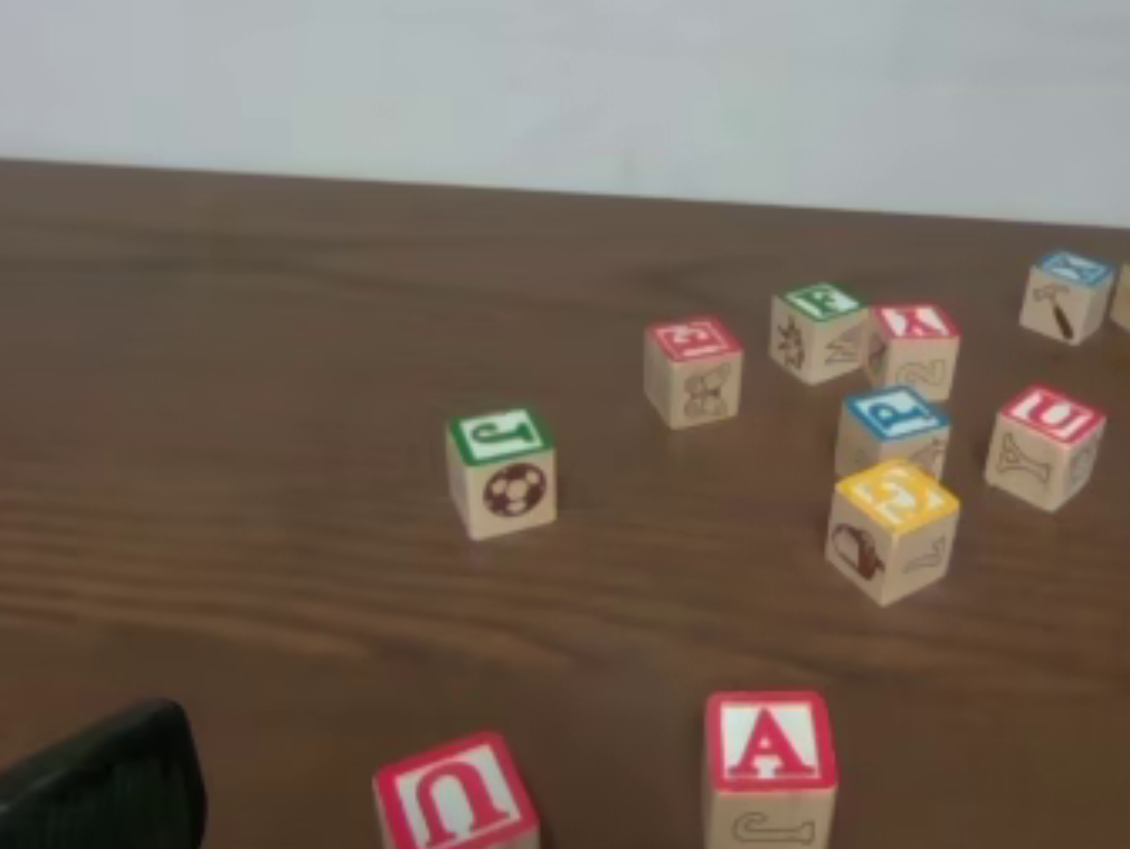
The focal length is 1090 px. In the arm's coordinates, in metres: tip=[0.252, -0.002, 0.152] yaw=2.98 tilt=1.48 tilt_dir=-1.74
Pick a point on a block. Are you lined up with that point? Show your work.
Block: at (772, 773)
Spot straight below the gripper: below the picture
Gap right in the picture ~ 0.020 m
Gap up in the picture ~ 0.106 m
Picture right, in the arm's axes = (cos(yaw), sin(yaw)) = (cos(2.98), sin(2.98)) = (-0.987, 0.161)
Picture up, in the arm's axes = (-sin(yaw), cos(yaw)) = (-0.161, -0.987)
Move = gap right * picture right + gap up * picture up = 0.020 * (-0.987, 0.161) + 0.106 * (-0.161, -0.987) = (-0.037, -0.101) m
Goal = tip + move = (0.252, -0.002) + (-0.037, -0.101) = (0.215, -0.103) m
Distance to move = sqrt((-0.037)**2 + (-0.101)**2) = 0.108 m
Lined up (within 0.02 m)? 0.108 >= 0.02, so no
